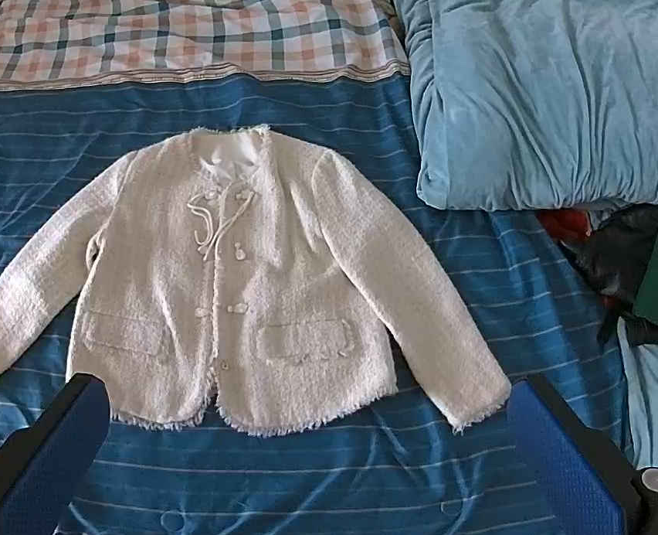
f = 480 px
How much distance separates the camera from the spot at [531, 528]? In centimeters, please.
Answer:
64.6 centimeters.
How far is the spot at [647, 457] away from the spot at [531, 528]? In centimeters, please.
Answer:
24.9 centimeters.
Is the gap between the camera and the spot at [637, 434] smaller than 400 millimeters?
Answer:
No.
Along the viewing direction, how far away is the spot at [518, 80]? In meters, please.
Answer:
0.818 meters.
